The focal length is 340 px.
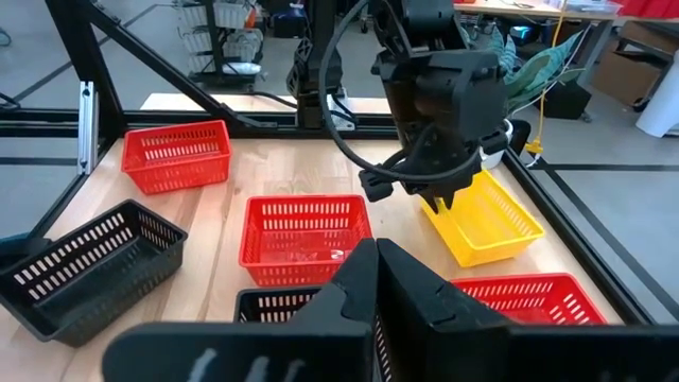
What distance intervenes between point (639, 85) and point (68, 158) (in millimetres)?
4254

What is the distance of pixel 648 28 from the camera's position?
2.832 metres

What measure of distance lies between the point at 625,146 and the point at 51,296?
3.175 meters

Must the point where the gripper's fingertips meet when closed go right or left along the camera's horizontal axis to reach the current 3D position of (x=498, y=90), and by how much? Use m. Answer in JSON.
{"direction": "right", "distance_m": 0.131}

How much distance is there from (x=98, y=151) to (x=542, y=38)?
402.5cm

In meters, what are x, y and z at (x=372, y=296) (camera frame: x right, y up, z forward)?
(0.006, -0.020, 0.068)

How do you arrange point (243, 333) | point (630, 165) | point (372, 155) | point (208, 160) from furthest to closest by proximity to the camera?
point (630, 165)
point (372, 155)
point (208, 160)
point (243, 333)

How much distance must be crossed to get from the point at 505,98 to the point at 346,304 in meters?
0.312

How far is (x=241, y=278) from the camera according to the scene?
16.24 inches

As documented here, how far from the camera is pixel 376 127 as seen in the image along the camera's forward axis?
2.222 feet

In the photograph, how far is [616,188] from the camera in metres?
2.036

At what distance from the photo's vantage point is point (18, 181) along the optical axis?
1691 millimetres

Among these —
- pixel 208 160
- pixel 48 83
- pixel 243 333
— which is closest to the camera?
pixel 243 333

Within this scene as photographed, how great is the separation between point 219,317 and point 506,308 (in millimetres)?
324

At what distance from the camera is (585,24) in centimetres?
285.4

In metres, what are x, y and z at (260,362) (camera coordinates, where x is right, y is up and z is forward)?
(-0.008, -0.018, 0.036)

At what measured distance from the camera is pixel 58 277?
378mm

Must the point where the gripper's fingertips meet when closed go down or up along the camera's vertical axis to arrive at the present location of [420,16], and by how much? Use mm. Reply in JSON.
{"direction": "up", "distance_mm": 184}

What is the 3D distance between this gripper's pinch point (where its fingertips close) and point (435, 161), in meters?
0.276

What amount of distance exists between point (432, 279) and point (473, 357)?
0.032m

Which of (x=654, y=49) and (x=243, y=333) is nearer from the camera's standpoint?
(x=243, y=333)

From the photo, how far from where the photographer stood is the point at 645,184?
6.883 ft

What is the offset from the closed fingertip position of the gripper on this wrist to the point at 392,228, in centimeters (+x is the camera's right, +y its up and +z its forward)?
(6.3, -3.3, 38.5)

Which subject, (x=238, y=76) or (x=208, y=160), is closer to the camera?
(x=208, y=160)

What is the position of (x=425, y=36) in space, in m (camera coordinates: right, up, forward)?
(0.083, 0.152, 0.332)

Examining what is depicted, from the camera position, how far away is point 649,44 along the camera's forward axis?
2.838 m

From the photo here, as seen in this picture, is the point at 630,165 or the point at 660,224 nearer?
the point at 660,224
